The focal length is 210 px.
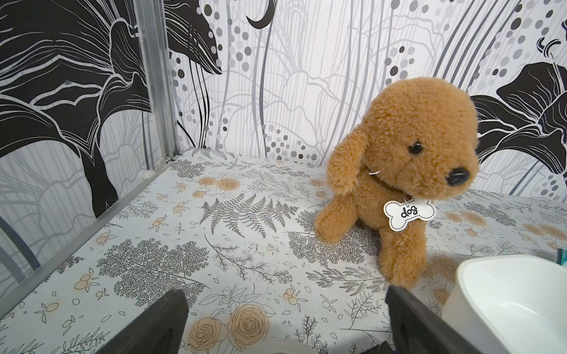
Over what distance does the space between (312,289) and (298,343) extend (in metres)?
0.059

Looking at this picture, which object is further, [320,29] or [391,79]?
[391,79]

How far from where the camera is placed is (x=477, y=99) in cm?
44.6

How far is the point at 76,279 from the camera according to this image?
227 millimetres

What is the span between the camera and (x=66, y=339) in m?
0.186

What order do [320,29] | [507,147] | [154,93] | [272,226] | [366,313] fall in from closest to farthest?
[366,313] → [272,226] → [320,29] → [154,93] → [507,147]

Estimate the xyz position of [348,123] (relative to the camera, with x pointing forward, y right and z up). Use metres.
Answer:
(0.492, 0.149, 0.113)

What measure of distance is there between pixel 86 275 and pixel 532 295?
49.9 cm

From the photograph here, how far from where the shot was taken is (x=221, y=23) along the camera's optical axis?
41.7 centimetres

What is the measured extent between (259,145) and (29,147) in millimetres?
368

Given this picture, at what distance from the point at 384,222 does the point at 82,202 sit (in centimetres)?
43.6

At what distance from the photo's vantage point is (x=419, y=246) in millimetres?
274

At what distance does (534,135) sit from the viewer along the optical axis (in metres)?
0.465

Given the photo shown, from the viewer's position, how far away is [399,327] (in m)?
0.084

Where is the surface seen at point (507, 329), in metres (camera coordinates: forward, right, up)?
(0.241, 0.248, -0.158)

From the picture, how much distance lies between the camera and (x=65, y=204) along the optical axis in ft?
0.985

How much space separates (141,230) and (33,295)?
104mm

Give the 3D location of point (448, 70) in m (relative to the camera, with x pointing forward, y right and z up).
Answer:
(0.430, 0.328, 0.198)

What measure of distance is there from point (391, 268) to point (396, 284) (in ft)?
0.058

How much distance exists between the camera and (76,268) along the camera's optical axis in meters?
0.237

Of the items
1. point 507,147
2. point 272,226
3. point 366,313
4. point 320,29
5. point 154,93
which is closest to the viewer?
point 366,313

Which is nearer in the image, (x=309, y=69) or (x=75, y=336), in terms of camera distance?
(x=75, y=336)

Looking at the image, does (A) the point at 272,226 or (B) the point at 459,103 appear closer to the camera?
(B) the point at 459,103
